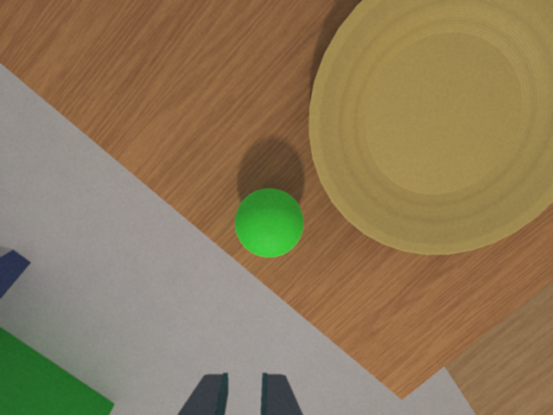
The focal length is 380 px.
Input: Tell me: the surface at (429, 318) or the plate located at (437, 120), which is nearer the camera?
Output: plate located at (437, 120)
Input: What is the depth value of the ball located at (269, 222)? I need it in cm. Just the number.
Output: 28.2
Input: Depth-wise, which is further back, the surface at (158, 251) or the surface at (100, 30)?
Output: surface at (158, 251)
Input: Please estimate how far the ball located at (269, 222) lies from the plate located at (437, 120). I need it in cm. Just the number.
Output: 16.6
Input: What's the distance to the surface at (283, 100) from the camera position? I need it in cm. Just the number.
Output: 31.1
